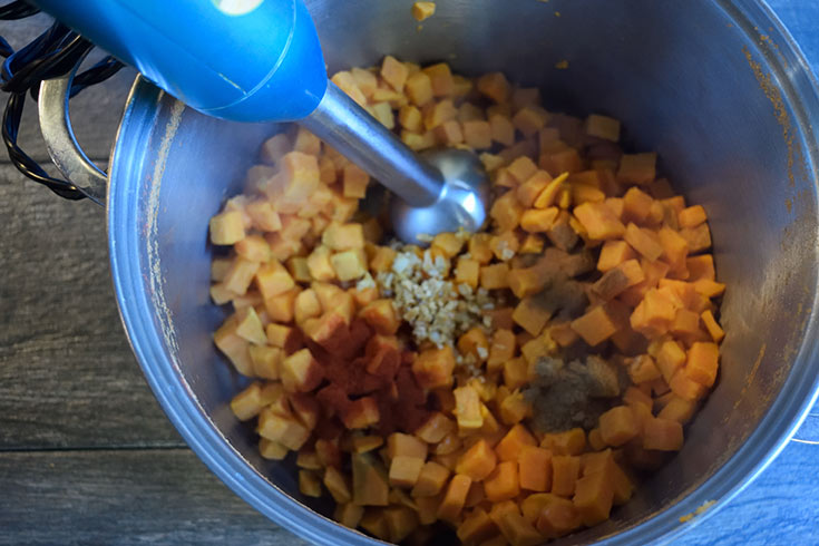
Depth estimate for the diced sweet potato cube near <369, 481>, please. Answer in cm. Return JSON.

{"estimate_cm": 37.4}

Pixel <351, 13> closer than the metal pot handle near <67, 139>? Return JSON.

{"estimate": false}

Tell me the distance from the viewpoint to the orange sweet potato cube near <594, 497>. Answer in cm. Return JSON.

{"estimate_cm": 34.4}

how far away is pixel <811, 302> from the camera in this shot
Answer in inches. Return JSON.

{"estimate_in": 12.6}

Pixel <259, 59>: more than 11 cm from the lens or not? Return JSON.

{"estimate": true}

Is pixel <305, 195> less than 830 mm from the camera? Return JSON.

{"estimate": true}

